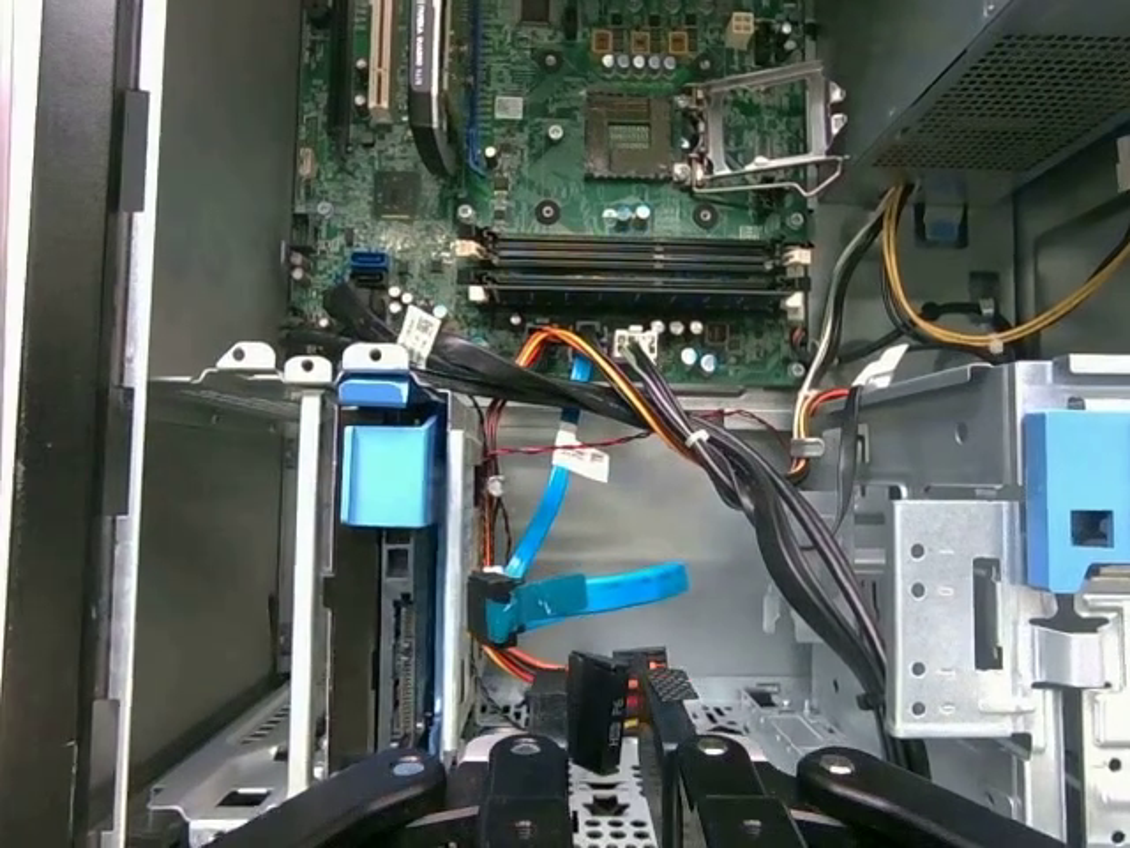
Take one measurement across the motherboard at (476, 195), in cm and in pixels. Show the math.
Actual size ≈ 23.9 cm
Endpoints: (295, 195), (802, 195)
Size in the image = 802 - 295 = 507 px
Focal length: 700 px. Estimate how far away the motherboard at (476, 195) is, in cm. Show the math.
Distance = focal length × actual size / size in the image = 700 × 23.9 / 507 = 33.0 cm
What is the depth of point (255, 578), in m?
0.300
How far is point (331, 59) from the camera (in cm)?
32.7
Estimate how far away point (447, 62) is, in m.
0.262
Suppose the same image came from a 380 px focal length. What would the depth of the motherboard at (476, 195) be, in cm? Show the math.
Distance = focal length × actual size / size in the image = 380 × 23.9 / 507 = 17.9 cm
